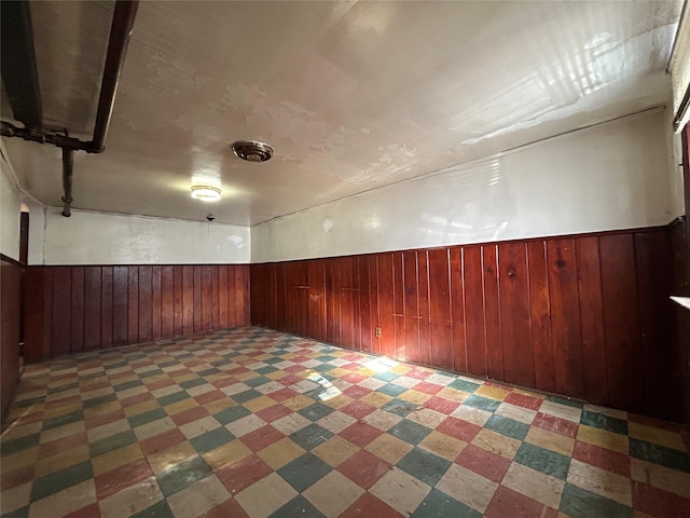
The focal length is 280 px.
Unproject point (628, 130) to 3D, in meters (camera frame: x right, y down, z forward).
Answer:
(2.51, -1.14, 2.47)

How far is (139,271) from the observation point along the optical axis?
577 cm

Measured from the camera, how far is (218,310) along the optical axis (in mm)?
6773

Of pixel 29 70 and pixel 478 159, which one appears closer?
pixel 29 70

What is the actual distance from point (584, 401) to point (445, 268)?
1.83 m

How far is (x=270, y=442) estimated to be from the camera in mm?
2162

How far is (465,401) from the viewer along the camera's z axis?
9.00 feet

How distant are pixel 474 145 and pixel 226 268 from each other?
6.14 metres

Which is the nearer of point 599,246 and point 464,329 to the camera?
point 599,246

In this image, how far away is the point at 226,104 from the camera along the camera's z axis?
2086mm

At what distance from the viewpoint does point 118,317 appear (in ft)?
17.8

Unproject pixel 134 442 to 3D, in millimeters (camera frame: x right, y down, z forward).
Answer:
(-1668, 1454, 2205)

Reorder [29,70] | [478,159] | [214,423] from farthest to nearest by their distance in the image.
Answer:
[478,159], [214,423], [29,70]

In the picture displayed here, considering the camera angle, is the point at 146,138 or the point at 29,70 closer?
the point at 29,70

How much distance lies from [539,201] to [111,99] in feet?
12.1

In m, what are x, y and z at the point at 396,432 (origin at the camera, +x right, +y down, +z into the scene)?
(0.42, 1.41, 2.27)

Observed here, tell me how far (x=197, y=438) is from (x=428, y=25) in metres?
3.21

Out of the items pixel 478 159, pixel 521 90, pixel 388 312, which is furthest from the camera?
pixel 388 312

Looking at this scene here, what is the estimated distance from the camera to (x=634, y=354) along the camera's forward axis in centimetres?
244

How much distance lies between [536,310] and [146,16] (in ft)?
12.3

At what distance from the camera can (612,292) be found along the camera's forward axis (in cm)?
254

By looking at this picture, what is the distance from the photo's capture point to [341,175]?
12.2ft

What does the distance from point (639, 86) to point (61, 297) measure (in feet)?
26.1
